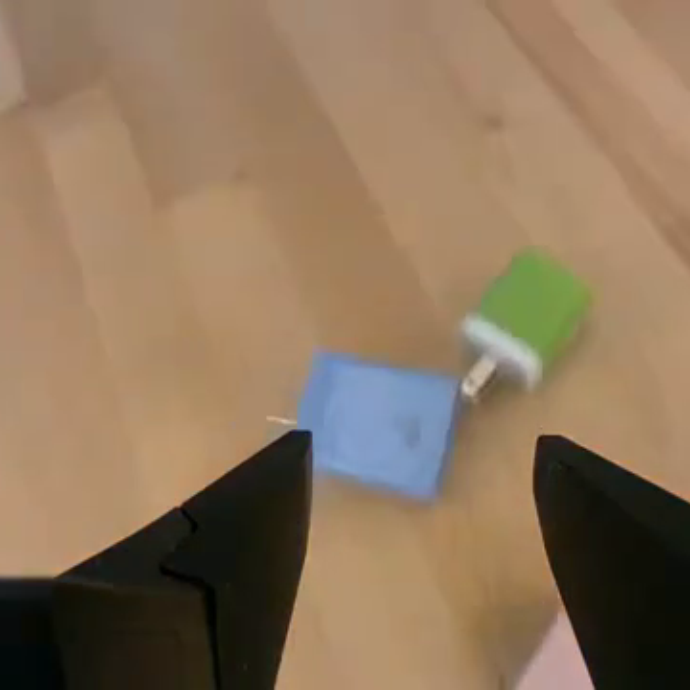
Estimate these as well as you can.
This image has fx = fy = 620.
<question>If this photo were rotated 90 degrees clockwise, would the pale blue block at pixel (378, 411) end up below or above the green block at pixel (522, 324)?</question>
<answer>Above.</answer>
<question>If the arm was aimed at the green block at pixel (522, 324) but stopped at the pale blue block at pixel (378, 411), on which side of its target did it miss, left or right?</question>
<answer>Left.</answer>
